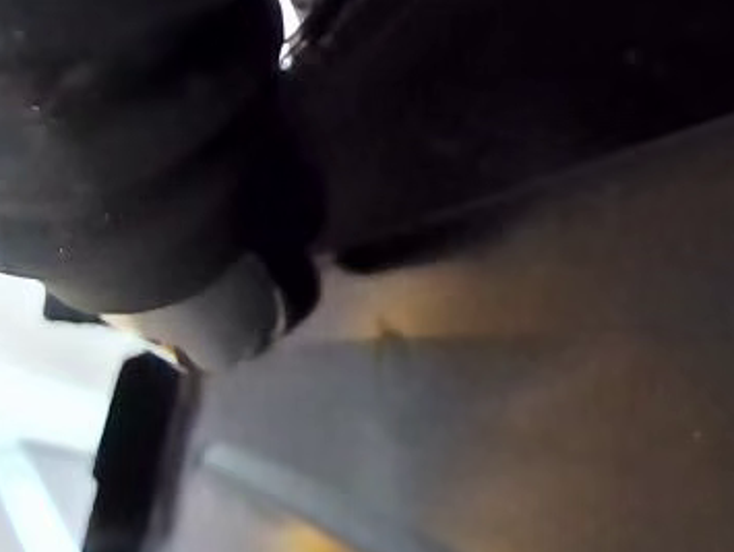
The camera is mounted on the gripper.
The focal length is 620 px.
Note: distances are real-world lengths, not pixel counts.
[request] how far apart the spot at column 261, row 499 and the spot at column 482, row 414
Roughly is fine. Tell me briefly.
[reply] 54 millimetres
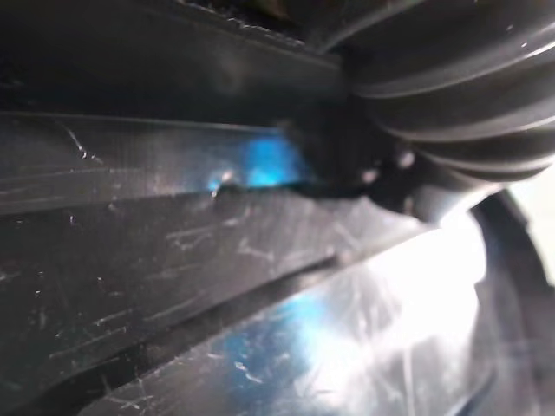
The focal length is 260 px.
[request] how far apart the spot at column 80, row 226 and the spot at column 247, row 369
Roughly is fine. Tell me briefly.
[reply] 63 millimetres
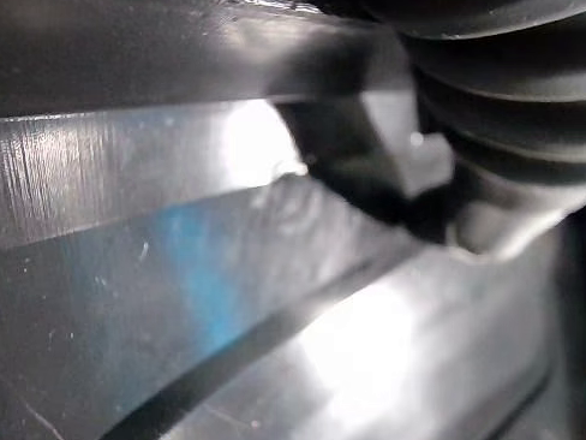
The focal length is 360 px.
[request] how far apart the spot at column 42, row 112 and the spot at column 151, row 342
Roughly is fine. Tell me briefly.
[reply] 57 millimetres
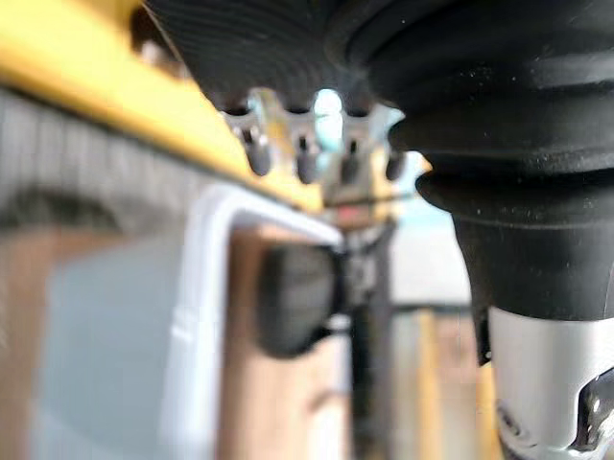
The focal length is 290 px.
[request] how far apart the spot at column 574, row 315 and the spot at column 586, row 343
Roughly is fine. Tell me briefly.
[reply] 8 millimetres
